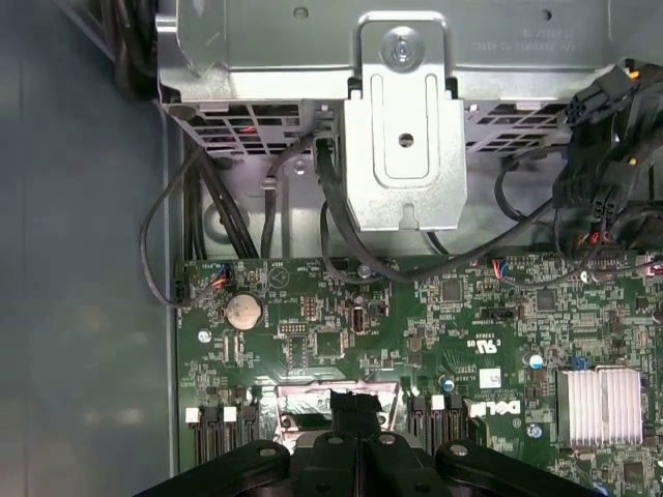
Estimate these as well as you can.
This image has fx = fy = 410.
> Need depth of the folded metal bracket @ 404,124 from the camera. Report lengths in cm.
Roughly 16.5 cm from the viewpoint.
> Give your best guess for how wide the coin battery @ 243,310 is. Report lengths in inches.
It measures about 0.9 in.
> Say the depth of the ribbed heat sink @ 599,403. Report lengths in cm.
Looks like 24.2 cm.
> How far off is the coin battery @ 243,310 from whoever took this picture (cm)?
I'd say 23.7 cm.
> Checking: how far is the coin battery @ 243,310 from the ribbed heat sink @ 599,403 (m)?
Estimated: 0.218 m.
